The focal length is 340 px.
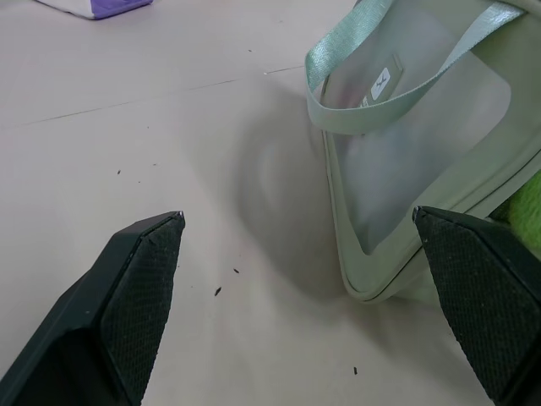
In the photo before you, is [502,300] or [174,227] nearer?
[502,300]

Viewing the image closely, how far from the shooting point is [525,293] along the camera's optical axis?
0.201 ft

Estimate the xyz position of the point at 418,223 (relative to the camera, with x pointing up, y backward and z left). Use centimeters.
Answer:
(-0.6, -10.1, -4.5)

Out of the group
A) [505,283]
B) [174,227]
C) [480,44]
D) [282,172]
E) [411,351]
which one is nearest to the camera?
[505,283]

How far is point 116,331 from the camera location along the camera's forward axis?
0.061 m

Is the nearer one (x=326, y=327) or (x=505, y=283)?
(x=505, y=283)

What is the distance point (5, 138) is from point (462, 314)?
281 mm

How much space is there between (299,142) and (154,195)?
135 millimetres

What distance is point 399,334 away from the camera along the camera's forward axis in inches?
6.80

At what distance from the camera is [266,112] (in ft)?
1.040

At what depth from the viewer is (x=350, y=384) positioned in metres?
0.151

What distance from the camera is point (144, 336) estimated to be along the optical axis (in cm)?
7.1

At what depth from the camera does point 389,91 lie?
18.8 cm

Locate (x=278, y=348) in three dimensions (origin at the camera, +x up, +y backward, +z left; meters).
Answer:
(-0.069, -0.157, -0.003)

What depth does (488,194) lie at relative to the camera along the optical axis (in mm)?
117

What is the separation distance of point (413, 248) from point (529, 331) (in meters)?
0.062

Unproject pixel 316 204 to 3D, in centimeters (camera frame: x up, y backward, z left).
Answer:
(0.0, -23.4, -3.1)

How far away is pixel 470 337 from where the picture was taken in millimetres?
75

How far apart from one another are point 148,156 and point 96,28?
0.866 ft

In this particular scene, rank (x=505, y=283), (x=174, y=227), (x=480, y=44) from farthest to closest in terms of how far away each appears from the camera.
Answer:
(x=480, y=44)
(x=174, y=227)
(x=505, y=283)

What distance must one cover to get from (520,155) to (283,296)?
121 mm

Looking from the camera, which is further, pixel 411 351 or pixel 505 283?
pixel 411 351

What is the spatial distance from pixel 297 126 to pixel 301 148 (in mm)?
35
